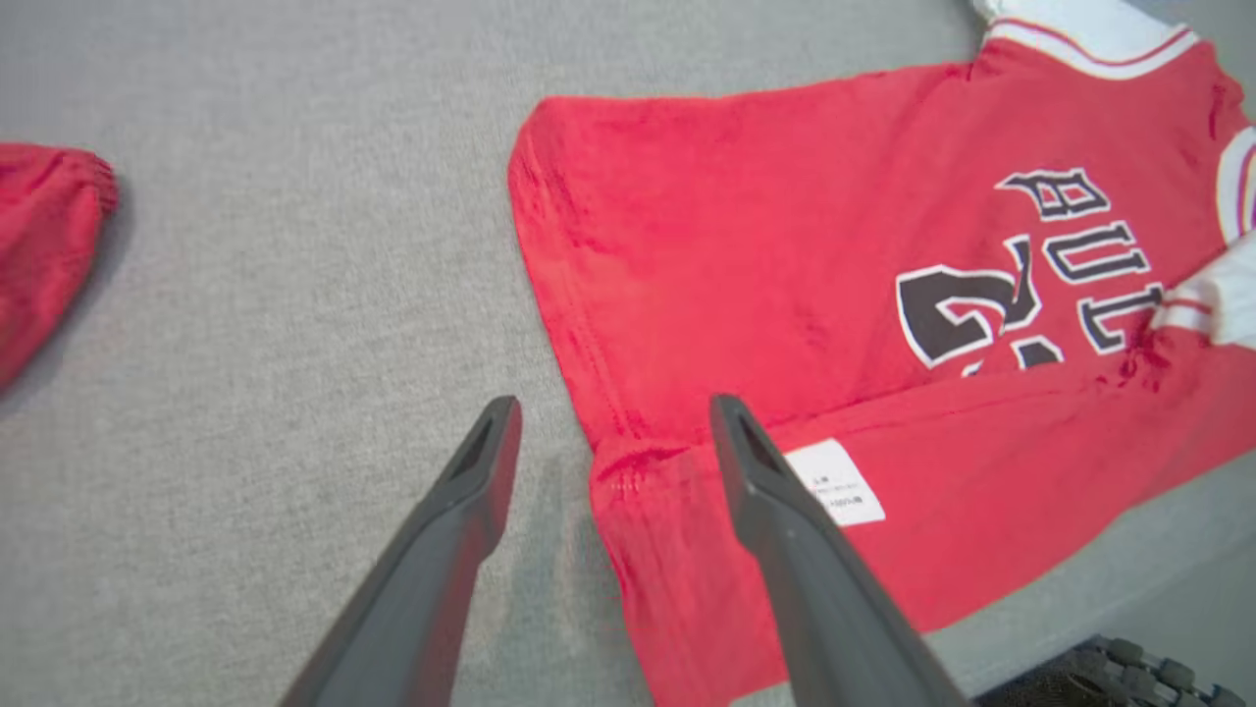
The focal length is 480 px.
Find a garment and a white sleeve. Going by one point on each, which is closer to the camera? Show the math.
Garment: pixel (922, 253), depth ~ 20.3 cm
White sleeve: pixel (1114, 42), depth ~ 25.7 cm
Comparison: 20.3 < 25.7
Answer: garment
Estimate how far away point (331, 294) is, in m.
0.181
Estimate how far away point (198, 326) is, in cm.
17.5
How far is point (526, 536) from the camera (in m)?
0.167
